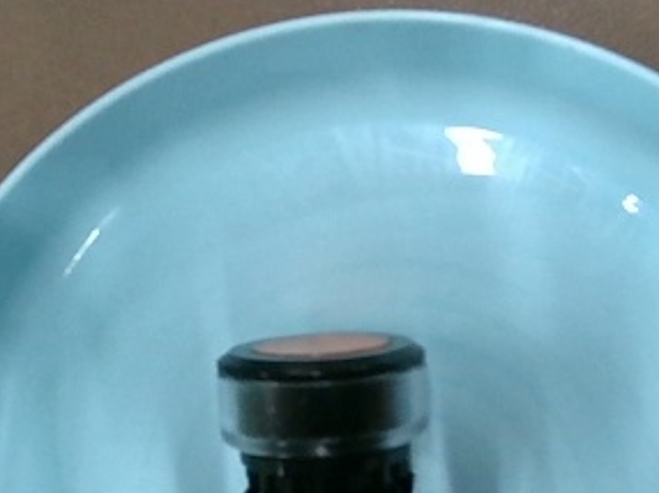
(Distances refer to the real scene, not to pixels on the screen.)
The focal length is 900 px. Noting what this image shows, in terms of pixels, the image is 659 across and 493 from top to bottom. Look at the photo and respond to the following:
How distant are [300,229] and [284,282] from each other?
0.010m

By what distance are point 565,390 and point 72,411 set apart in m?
0.094

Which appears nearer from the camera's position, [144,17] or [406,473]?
[406,473]

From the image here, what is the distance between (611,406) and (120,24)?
4.54 inches

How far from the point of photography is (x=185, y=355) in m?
0.171

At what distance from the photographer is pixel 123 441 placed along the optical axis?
17.3 cm

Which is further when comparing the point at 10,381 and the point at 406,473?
the point at 10,381

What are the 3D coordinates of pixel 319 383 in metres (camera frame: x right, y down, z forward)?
(-0.001, 0.021, 0.137)

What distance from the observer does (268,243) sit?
0.166 meters

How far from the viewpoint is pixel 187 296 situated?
16.9cm

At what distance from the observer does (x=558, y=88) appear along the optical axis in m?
0.151

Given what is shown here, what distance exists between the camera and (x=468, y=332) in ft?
0.534

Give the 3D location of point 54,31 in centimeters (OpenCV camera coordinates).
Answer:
(-5.1, -4.0, 17.4)

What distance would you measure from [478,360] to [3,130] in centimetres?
10.0

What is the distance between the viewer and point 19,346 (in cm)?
17.1

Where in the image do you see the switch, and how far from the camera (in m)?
(328, 404), 0.137 m

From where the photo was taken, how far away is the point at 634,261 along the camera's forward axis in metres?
0.156
